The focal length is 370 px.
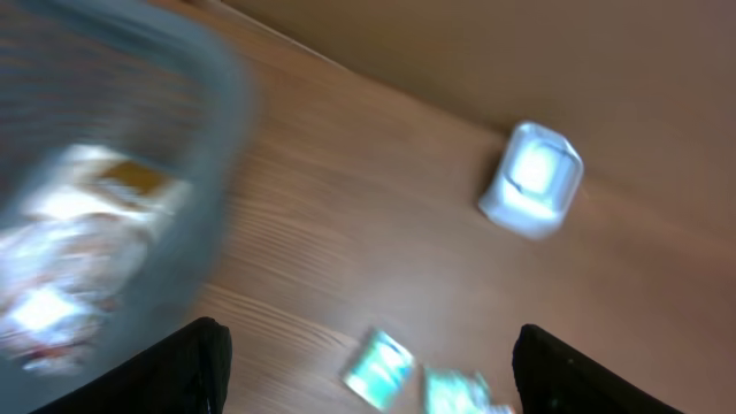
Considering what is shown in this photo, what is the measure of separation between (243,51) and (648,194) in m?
0.703

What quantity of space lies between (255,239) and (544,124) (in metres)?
0.459

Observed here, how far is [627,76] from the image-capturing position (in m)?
0.452

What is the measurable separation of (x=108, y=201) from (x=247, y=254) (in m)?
0.166

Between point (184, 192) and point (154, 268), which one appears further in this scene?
point (184, 192)

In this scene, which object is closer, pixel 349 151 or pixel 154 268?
pixel 154 268

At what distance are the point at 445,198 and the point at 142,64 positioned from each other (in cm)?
47.9

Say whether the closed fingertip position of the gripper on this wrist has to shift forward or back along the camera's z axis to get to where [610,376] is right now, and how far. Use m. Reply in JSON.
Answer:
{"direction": "back", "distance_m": 0.028}

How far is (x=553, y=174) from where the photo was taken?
514mm

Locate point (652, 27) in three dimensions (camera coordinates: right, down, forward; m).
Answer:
(0.299, -0.191, 0.389)

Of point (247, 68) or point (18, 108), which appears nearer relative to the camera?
point (18, 108)

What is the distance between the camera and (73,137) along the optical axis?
45.4cm

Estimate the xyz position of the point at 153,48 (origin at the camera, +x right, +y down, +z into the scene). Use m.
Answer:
(-0.315, -0.233, 0.541)

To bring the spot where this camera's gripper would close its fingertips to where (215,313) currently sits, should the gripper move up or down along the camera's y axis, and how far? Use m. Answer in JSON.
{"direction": "down", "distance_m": 0.094}

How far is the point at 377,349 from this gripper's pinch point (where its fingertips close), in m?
0.396

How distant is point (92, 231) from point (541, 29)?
1.827 feet

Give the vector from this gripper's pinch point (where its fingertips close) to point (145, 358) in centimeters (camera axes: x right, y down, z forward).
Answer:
(-4.2, -0.5, -2.5)

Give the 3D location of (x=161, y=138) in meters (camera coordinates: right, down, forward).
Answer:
(-0.281, -0.094, 0.503)

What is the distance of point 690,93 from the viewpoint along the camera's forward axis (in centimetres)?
44.2

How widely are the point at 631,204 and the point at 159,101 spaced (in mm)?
755

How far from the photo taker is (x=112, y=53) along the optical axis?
1.712ft

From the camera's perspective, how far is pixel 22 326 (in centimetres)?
36.0

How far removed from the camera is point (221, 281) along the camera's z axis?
462mm

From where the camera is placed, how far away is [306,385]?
44.5 centimetres

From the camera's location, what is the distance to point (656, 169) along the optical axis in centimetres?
57.3

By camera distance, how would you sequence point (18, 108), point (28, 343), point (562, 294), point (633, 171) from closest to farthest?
point (28, 343) → point (18, 108) → point (562, 294) → point (633, 171)

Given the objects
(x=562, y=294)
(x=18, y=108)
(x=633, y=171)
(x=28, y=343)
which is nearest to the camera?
(x=28, y=343)
